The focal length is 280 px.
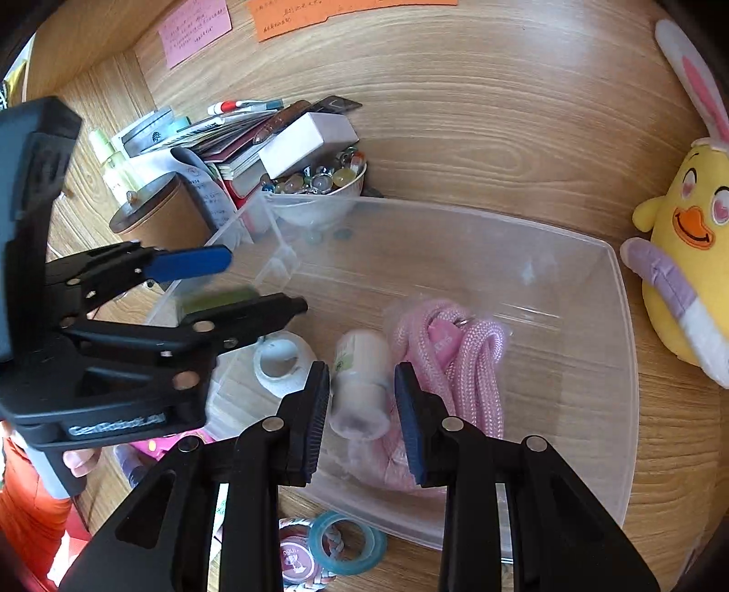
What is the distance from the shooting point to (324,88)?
22.8 centimetres

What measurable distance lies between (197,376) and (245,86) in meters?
0.343

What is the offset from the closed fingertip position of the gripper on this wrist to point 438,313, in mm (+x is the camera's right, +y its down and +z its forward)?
(46, -29, 34)

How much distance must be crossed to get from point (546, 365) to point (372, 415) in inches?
5.04

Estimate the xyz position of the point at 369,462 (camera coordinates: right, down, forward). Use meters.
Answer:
(0.005, 0.078, 0.120)

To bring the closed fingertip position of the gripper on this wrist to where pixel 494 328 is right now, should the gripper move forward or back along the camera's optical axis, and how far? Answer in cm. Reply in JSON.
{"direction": "forward", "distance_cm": 1.9}

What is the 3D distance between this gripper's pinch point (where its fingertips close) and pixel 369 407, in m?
0.023

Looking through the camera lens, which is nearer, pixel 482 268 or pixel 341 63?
pixel 482 268

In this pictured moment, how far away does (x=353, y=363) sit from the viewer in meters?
0.120

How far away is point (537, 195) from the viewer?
22.5 cm

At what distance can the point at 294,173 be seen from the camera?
0.250m

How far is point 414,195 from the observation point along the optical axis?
0.949ft

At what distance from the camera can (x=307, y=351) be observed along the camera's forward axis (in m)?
0.165

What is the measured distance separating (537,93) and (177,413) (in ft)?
1.007

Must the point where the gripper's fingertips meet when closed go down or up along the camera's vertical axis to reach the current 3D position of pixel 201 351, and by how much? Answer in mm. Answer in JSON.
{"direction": "up", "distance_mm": 18}

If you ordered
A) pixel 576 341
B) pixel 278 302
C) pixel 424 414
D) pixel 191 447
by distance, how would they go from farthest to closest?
pixel 576 341 > pixel 278 302 > pixel 424 414 > pixel 191 447

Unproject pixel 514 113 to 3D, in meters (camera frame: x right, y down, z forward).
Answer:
(0.135, -0.164, 0.176)

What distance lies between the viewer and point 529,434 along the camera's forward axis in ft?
0.429

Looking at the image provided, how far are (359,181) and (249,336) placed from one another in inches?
7.45

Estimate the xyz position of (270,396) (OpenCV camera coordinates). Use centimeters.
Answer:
(-6.1, 6.5, 18.0)

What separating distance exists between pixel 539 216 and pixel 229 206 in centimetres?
32.4

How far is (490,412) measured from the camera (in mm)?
124

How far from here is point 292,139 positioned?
0.214m

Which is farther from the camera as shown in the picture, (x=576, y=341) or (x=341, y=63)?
(x=341, y=63)

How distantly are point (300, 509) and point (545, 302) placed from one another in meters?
0.209

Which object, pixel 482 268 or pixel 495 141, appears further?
pixel 495 141

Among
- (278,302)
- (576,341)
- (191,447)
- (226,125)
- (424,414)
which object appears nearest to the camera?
(191,447)
